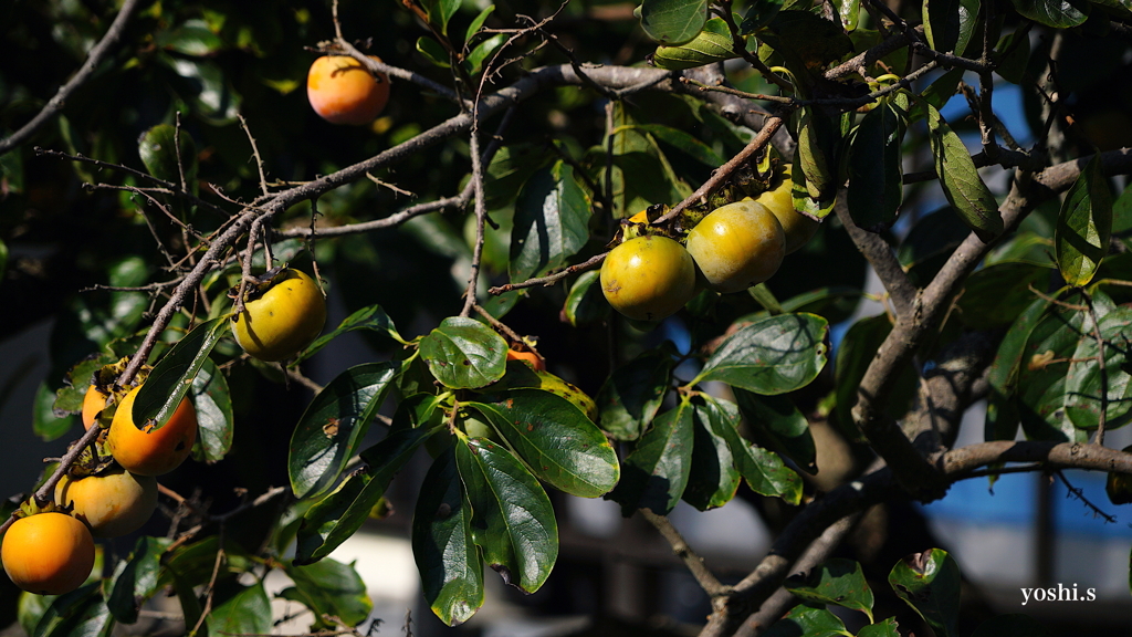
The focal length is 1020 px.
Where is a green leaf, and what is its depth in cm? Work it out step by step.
Pixel: (446, 544)
Opposite edges: (437, 458), (456, 624)
Apparent size = sqrt((456 - 437)^2 + (624 - 458)^2) = 167 px
True size: about 11.4 cm
Depth = focal length * true size / apparent size = 1020 * 11.4 / 167 = 69.6 cm
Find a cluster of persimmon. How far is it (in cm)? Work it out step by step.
Pixel: (705, 253)
Opposite edges: (606, 293), (807, 217)
Apparent size = sqrt((807 - 606)^2 + (293 - 217)^2) = 215 px
True size: about 13.7 cm
Depth = focal length * true size / apparent size = 1020 * 13.7 / 215 = 65.0 cm
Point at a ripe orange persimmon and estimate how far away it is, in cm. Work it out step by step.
Pixel: (109, 501)
Opposite edges: (55, 497), (156, 503)
Apparent size = sqrt((156 - 55)^2 + (503 - 497)^2) = 101 px
True size: about 7.3 cm
Depth = focal length * true size / apparent size = 1020 * 7.3 / 101 = 73.7 cm
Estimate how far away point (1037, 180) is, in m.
0.73
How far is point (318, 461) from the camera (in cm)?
72.1
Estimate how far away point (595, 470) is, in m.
0.69
